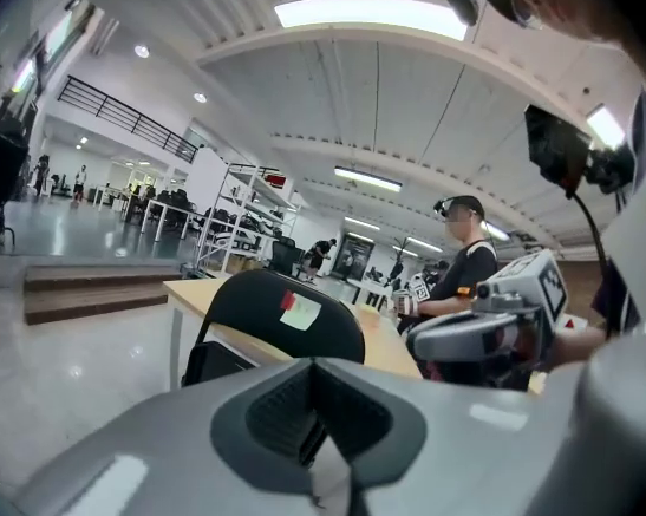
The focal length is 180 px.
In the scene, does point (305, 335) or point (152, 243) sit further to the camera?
point (152, 243)

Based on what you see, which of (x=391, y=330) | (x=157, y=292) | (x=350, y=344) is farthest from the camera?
(x=157, y=292)

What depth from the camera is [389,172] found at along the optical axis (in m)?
2.98

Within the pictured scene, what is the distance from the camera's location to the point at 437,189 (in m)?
2.77

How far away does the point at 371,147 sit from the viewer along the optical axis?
8.563 ft

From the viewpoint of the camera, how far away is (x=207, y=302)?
0.50 m

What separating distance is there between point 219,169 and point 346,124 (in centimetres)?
602.0

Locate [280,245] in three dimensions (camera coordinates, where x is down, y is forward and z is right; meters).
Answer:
(-0.240, 3.137, -0.762)

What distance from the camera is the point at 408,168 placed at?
261.0 centimetres

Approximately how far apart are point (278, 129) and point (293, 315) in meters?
3.51

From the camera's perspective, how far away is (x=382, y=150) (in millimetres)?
2610

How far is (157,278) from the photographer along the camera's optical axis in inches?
59.98

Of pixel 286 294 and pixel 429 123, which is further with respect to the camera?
pixel 429 123

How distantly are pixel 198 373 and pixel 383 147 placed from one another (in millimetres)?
3236

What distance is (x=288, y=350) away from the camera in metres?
0.39

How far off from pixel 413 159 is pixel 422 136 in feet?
1.91

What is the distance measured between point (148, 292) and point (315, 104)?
118.75 inches

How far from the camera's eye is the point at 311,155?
3.27 m

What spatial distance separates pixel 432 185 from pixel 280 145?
9.225ft

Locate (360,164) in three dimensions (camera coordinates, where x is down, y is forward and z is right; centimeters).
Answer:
(-167.1, 299.7, 68.6)

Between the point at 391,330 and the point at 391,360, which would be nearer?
the point at 391,360

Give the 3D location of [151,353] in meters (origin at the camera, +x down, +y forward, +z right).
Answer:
(0.647, 0.807, -1.172)

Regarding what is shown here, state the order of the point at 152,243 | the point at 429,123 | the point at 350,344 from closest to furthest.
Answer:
the point at 350,344 → the point at 429,123 → the point at 152,243
